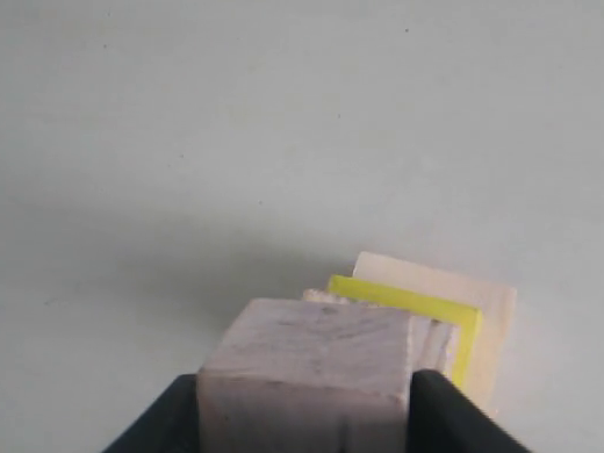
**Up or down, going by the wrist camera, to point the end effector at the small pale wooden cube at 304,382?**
up

